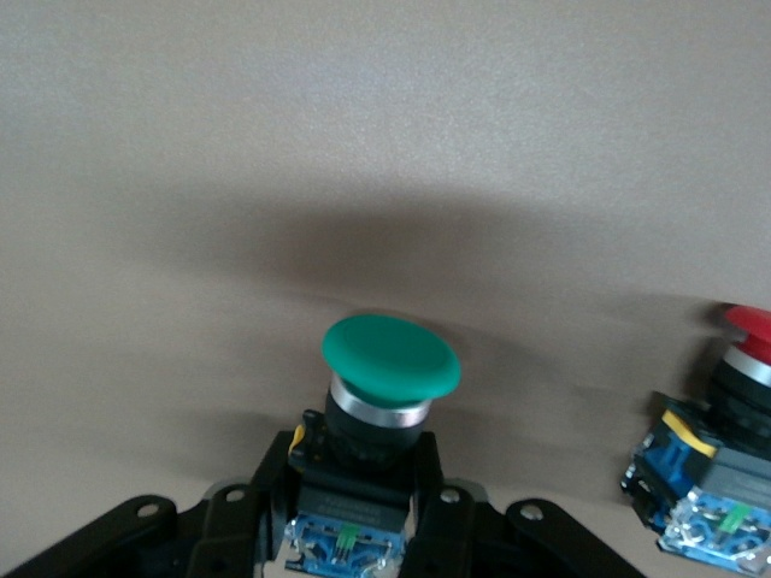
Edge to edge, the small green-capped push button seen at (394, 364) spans 3.6 centimetres.
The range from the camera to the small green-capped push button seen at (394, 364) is 12.2 centimetres.
